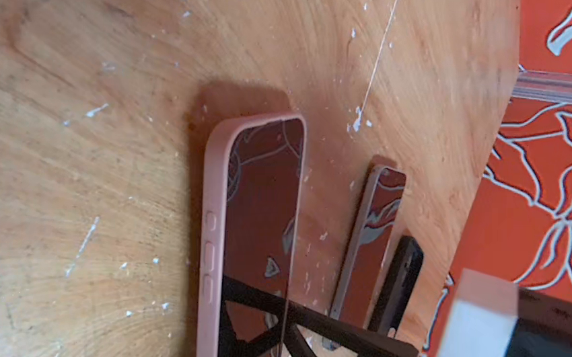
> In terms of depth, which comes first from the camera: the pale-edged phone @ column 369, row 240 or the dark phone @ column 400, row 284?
The pale-edged phone is closer.
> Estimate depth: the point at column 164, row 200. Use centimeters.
That's 18 cm.
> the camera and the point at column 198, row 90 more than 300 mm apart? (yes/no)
No.
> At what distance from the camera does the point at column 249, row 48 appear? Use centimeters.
The point at column 249, row 48 sits about 21 cm away.
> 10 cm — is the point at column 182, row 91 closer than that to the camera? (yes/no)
No.
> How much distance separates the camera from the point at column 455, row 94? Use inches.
21 in from the camera.
